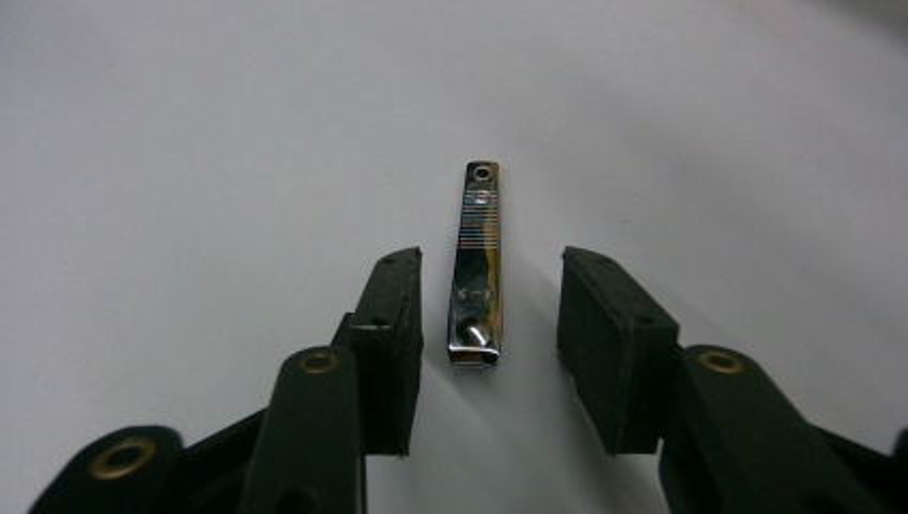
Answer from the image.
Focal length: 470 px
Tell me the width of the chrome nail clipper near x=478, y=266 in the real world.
Something like 1.1cm.
